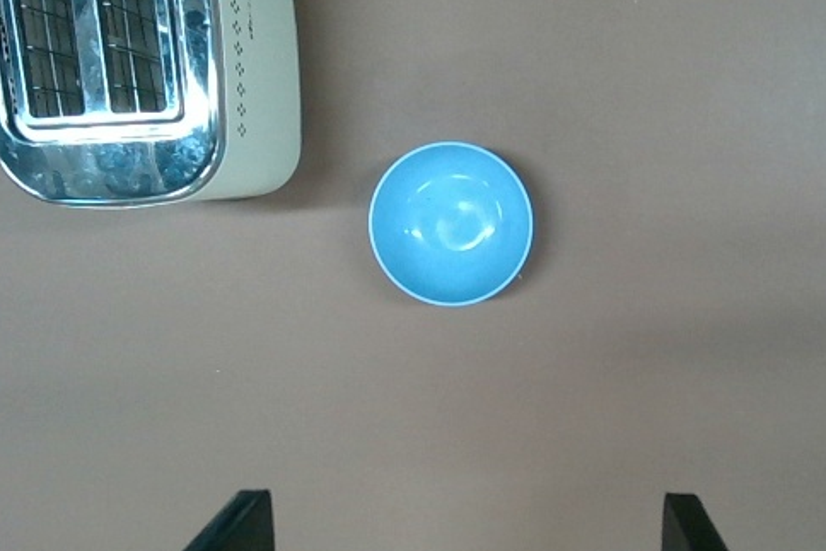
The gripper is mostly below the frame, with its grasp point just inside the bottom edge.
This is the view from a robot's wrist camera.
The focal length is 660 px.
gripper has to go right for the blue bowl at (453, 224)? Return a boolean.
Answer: false
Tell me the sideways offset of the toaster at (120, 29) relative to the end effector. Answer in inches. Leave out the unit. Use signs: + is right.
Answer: -9.4
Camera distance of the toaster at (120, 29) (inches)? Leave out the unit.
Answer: 16.5
